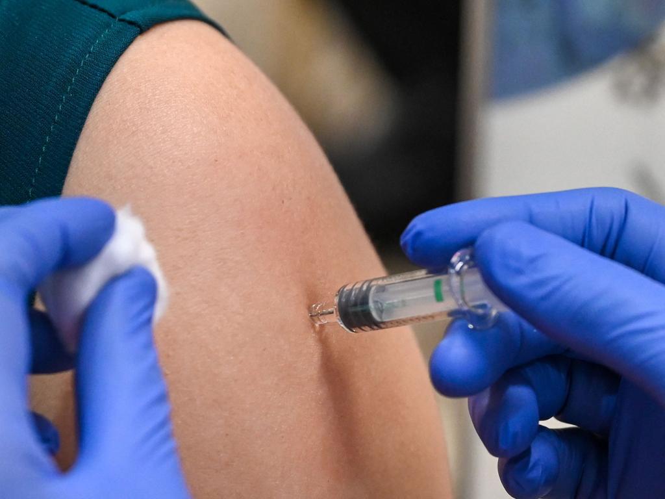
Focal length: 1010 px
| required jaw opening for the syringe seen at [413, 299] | 1.4 cm |
